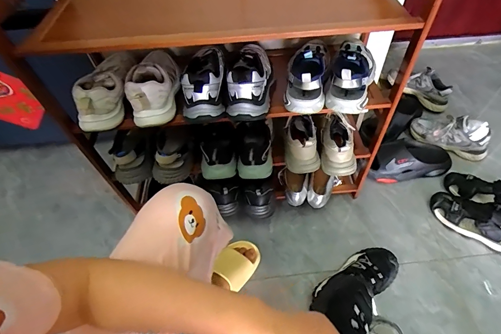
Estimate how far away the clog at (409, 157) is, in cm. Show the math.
Edges: (368, 173), (452, 162)
True size ≈ 28.7 cm
Size in the image = √((452 − 368)² + (173 − 162)²) = 85 px
Focal length ≈ 290 px
Distance = focal length × true size ÷ size in the image = 290 × 28.7 ÷ 85 = 97.9 cm
